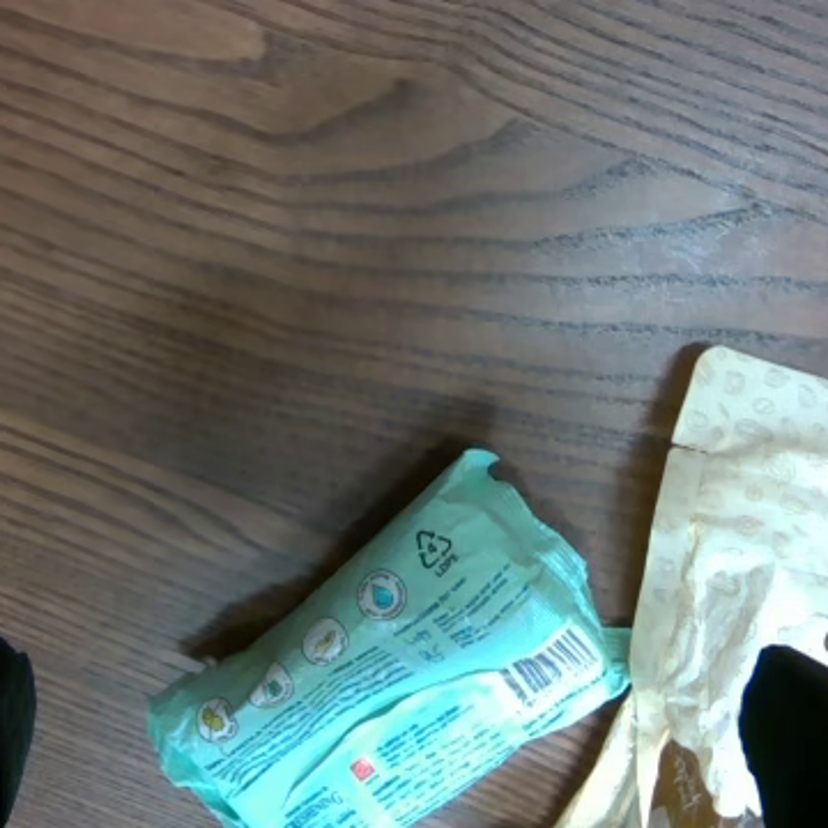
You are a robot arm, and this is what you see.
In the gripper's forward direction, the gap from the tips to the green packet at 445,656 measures 7.7 cm.
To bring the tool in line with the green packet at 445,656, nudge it right.
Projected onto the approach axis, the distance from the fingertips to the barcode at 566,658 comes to 7.7 cm.
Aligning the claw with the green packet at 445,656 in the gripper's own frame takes 1.8 cm right and 7.0 cm down.
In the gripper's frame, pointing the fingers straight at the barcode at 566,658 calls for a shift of 5.1 cm right and 7.2 cm down.
